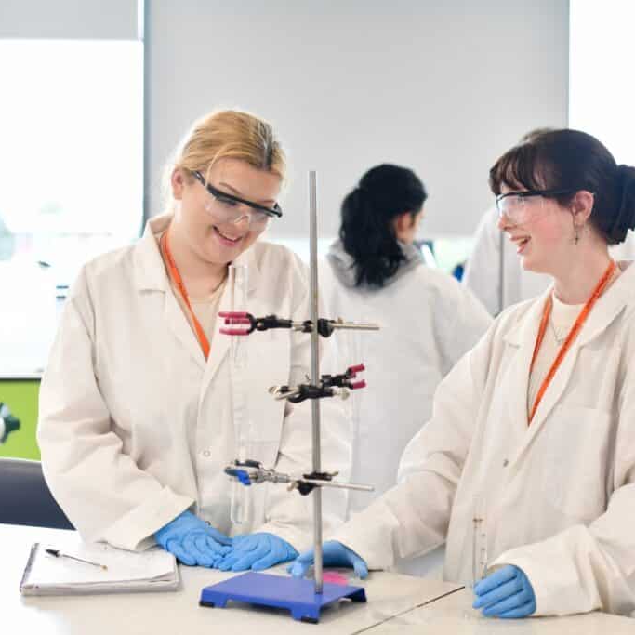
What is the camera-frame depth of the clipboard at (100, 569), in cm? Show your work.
Opposite edges: (23, 570), (179, 570)
Physical span parallel to the image plane ≈ 26.1 cm
Apparent span = 179 − 23 = 156 px
Focal length ≈ 1090 px
Distance = focal length × physical span / apparent span = 1090 × 26.1 / 156 = 182.4 cm
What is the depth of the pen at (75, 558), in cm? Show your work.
Opposite edges: (44, 549), (107, 569)
Physical span parallel to the image plane ≈ 11.8 cm
Apparent span = √((107 − 44)² + (569 − 549)²) = 66 px
Distance = focal length × physical span / apparent span = 1090 × 11.8 / 66 = 194.9 cm
